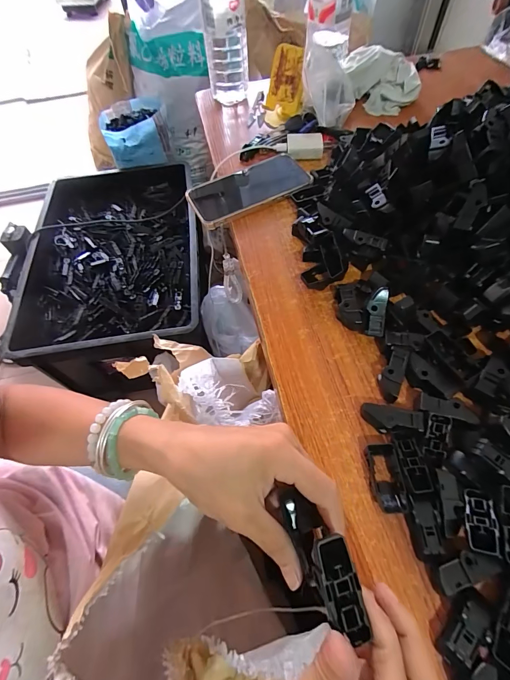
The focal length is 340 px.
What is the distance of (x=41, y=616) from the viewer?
274mm

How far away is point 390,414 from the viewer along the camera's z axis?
11.50 inches

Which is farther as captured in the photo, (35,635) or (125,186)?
(125,186)

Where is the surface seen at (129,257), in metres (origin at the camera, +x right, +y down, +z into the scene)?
(-0.324, -0.217, 0.855)

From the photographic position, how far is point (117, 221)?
0.921 m

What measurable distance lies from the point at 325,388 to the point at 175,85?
3.539 feet

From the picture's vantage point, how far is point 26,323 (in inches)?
30.97

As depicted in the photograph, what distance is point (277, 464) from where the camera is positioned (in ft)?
0.679

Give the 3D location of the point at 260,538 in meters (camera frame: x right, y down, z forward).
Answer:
(0.003, 0.116, 0.211)

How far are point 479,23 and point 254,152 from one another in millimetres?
1199

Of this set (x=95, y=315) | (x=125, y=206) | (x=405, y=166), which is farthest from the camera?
(x=125, y=206)

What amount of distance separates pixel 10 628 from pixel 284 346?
291mm

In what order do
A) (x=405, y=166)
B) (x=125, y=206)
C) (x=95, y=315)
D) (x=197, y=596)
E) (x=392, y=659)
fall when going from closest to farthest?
(x=392, y=659) < (x=405, y=166) < (x=197, y=596) < (x=95, y=315) < (x=125, y=206)

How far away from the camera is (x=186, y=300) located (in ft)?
2.724

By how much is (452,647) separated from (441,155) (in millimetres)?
390

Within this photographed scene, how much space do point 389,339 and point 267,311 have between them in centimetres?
12.7

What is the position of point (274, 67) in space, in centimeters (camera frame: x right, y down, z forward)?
(3.0, -41.5, 48.1)

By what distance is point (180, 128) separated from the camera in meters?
1.052

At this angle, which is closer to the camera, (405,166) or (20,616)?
(20,616)

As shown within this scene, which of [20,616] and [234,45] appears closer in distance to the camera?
[20,616]

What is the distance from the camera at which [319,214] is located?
37.7 cm

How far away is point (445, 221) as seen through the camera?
34.0cm

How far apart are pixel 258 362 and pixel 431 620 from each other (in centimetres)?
29.2
